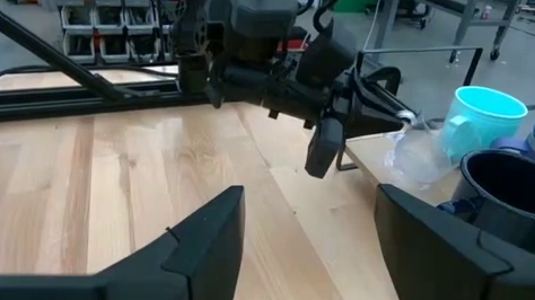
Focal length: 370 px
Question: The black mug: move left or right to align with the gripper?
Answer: Left.

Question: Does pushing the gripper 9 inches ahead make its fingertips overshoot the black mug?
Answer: Yep.

